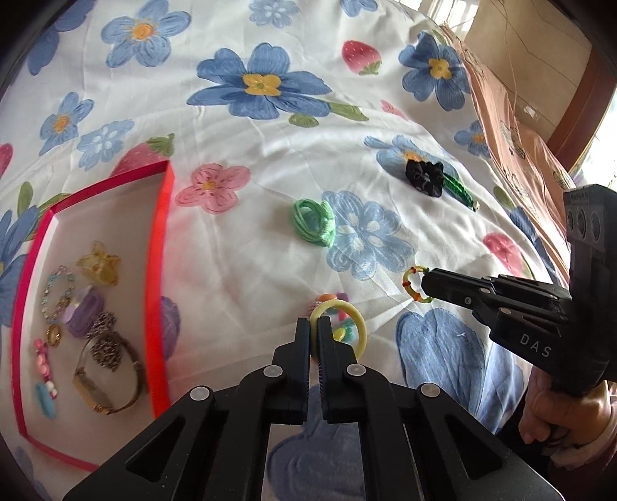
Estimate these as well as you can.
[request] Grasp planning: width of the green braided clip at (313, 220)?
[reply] 1.5 in
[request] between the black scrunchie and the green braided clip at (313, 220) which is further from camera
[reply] The black scrunchie
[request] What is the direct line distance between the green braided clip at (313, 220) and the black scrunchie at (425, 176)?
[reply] 7.5 in
